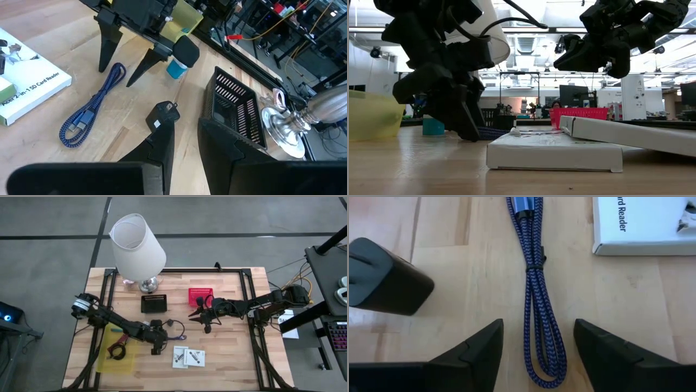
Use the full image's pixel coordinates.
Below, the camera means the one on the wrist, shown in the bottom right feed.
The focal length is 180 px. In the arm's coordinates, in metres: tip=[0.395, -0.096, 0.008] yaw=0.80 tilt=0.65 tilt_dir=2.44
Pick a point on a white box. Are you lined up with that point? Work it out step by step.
White box: pixel (644, 224)
Spot straight below the gripper: (540, 326)
Gap right in the picture ≈ 0.062 m
Gap up in the picture ≈ 0.056 m
Picture right, in the arm's axes = (cos(yaw), sin(yaw)) = (cos(0.80), sin(0.80)) = (0.697, 0.717)
Picture up, in the arm's axes = (-sin(yaw), cos(yaw)) = (-0.717, 0.697)
Move = gap right × picture right + gap up × picture up = 0.062 × (0.697, 0.717) + 0.056 × (-0.717, 0.697) = (0.003, 0.083) m
Target = tip + move = (0.395, -0.096) + (0.003, 0.083) = (0.398, -0.013) m
Length of the move = √(0.003² + 0.083²) = 0.083 m
Lined up (within 0.02 m)? 0.083 ≥ 0.02, so no
